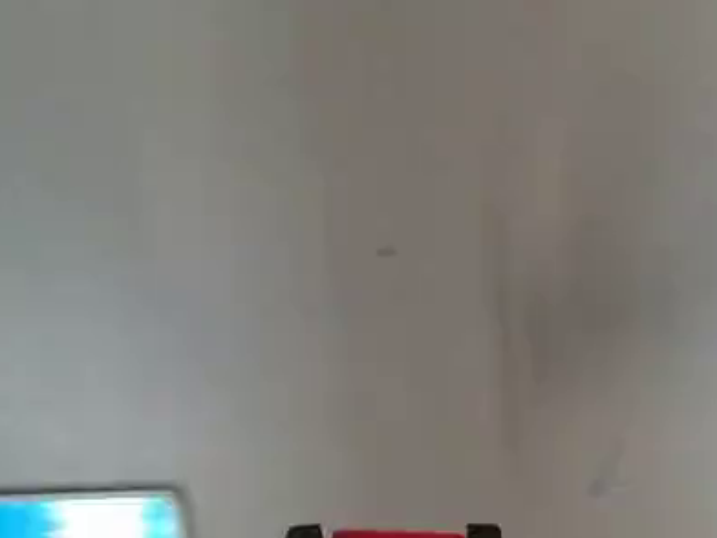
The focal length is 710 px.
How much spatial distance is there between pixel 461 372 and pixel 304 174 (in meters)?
0.078

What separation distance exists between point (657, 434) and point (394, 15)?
0.492ft

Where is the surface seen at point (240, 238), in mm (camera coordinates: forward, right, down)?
(228, -36, -9)

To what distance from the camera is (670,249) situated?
0.202 meters

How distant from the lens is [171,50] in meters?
0.223

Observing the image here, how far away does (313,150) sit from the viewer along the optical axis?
0.219m

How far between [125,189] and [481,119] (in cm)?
11.3

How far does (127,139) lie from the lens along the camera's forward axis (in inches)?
9.07

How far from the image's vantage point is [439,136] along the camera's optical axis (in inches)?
8.31

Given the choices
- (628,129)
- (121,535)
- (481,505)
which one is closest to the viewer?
(628,129)

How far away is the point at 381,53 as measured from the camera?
0.692ft

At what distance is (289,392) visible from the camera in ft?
0.763

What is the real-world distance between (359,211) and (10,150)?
0.372 ft

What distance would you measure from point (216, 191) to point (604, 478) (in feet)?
0.500

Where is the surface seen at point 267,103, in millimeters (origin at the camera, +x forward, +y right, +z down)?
(220, -27, -50)

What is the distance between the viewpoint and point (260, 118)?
22.1 cm

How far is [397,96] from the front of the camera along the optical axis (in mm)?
212

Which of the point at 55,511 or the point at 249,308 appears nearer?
the point at 249,308

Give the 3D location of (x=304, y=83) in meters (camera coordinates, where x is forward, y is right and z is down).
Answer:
(0.217, -0.015, -0.055)

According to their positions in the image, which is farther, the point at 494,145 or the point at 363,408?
the point at 363,408

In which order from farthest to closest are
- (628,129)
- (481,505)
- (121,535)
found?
(121,535) → (481,505) → (628,129)

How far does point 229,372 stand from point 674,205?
0.487 ft
